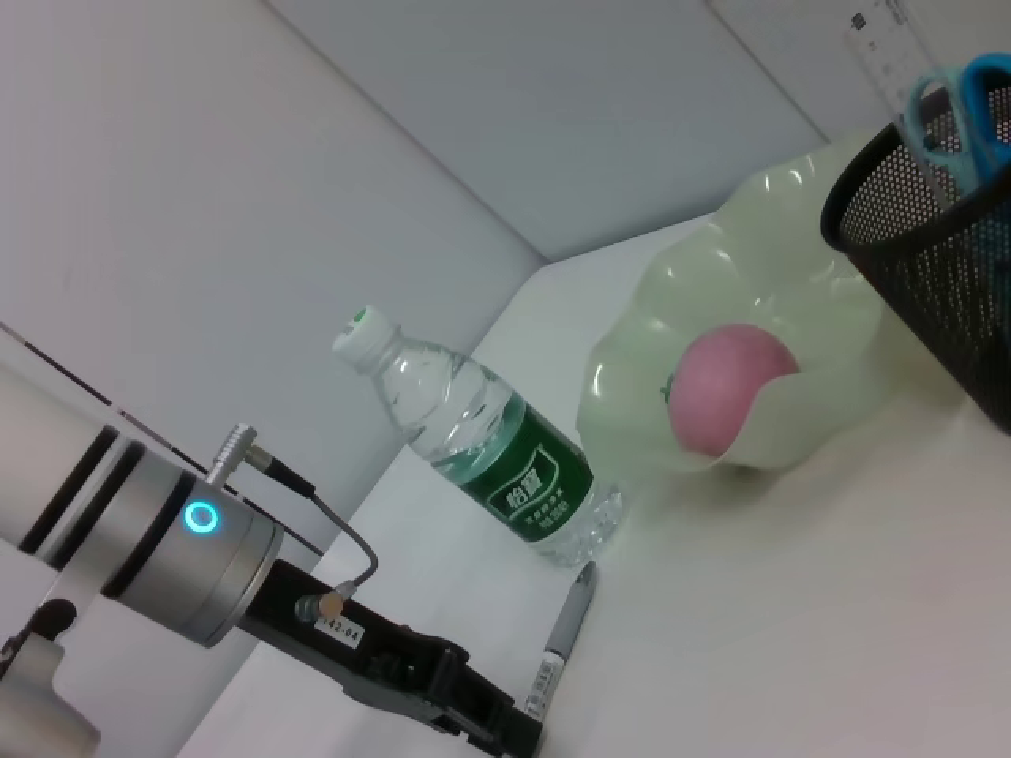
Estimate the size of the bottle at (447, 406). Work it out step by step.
Actual size ≈ 18.0 cm
Endpoints: (351, 322), (604, 542)
Size in the image = √((604 − 351)² + (542 − 322)²) = 335 px
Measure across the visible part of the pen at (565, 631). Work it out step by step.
Actual size ≈ 8.7 cm
Endpoints: (531, 715), (594, 562)
Size in the image = √((594 − 531)² + (715 − 562)²) = 165 px
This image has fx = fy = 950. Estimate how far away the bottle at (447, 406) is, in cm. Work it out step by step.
Distance = focal length × actual size ÷ size in the image = 950 × 18.0 ÷ 335 = 51.0 cm
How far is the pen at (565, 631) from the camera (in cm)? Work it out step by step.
Distance = focal length × actual size ÷ size in the image = 950 × 8.7 ÷ 165 = 50.1 cm
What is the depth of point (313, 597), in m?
0.398
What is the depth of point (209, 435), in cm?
87.2
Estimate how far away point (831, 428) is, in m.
0.426
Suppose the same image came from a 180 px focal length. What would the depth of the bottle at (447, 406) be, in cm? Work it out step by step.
Distance = focal length × actual size ÷ size in the image = 180 × 18.0 ÷ 335 = 9.7 cm
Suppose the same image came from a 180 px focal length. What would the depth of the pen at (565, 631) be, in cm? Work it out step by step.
Distance = focal length × actual size ÷ size in the image = 180 × 8.7 ÷ 165 = 9.5 cm
